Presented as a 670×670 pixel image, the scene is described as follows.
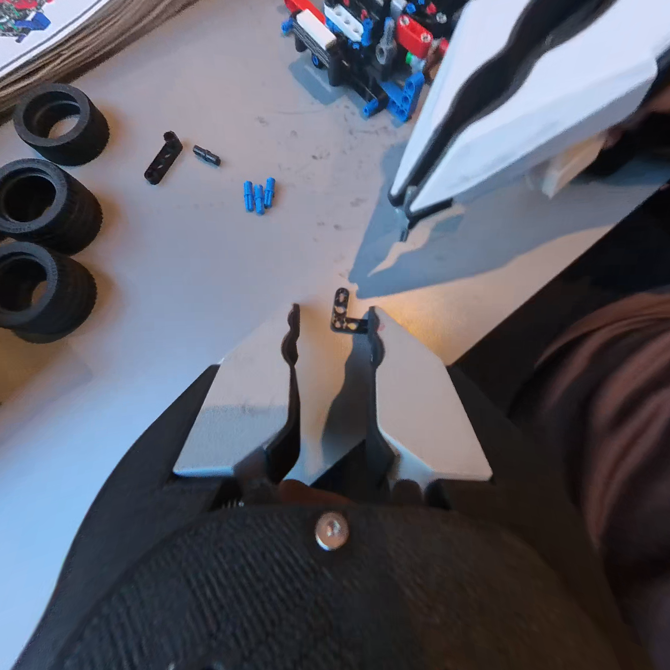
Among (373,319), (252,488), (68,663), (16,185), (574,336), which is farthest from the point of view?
(574,336)

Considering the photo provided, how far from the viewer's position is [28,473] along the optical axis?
14.0 cm

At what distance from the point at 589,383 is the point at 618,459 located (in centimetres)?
5.7

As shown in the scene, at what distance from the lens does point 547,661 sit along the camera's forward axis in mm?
37

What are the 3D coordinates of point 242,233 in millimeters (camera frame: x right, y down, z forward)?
(-54, -58, 162)

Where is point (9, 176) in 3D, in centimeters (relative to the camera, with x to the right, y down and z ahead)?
(-16.5, -8.0, 14.2)

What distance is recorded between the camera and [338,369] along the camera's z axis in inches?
5.91

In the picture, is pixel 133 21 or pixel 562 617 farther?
pixel 133 21

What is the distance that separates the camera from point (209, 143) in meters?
0.171

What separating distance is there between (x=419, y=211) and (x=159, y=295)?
0.141 m

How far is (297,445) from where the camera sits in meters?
0.081

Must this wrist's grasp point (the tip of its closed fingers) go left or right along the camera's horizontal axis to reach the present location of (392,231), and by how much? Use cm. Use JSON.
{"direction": "right", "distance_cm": 3.4}

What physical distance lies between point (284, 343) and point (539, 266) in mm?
153

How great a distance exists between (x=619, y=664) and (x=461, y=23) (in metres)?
0.159

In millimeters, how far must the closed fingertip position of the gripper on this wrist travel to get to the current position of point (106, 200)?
148

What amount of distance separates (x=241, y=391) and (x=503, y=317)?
0.143m

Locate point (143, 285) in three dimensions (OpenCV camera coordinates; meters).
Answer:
(-0.106, -0.027, 0.156)

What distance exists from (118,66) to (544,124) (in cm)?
24.8

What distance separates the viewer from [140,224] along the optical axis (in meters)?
0.162

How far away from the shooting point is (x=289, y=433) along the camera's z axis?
72mm

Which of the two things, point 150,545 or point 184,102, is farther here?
point 184,102

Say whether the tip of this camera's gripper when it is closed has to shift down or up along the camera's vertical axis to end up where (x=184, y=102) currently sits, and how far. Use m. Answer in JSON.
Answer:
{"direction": "up", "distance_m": 0.130}

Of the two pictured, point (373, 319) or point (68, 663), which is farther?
point (373, 319)

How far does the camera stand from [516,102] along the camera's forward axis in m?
0.081

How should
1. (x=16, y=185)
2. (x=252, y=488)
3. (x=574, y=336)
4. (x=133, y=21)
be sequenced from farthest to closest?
(x=574, y=336), (x=133, y=21), (x=16, y=185), (x=252, y=488)

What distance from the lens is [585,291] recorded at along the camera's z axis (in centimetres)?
24.1

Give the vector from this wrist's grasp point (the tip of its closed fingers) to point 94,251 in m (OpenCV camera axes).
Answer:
(-0.135, -0.032, 0.007)
